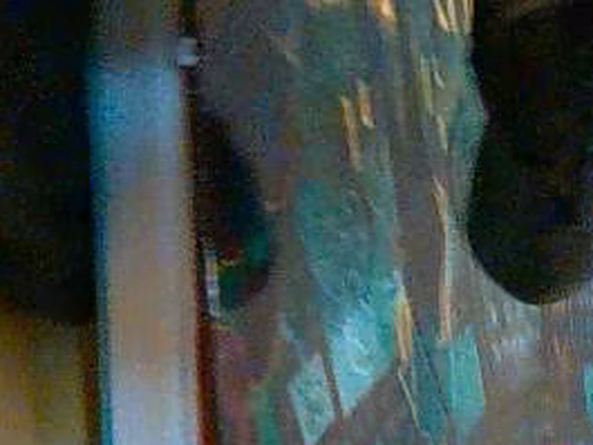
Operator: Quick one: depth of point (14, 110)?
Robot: 3.0 in
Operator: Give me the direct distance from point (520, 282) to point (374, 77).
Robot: 1.5 in
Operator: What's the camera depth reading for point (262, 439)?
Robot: 3.3 in
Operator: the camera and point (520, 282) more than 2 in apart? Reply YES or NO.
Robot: YES
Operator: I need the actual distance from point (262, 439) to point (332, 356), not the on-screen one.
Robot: 0.7 in
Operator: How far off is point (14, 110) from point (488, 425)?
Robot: 3.7 in
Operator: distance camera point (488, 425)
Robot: 5.5 in
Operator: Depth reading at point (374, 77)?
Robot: 5.0 in
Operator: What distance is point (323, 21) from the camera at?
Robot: 4.5 in
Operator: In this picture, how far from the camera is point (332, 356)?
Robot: 3.9 in
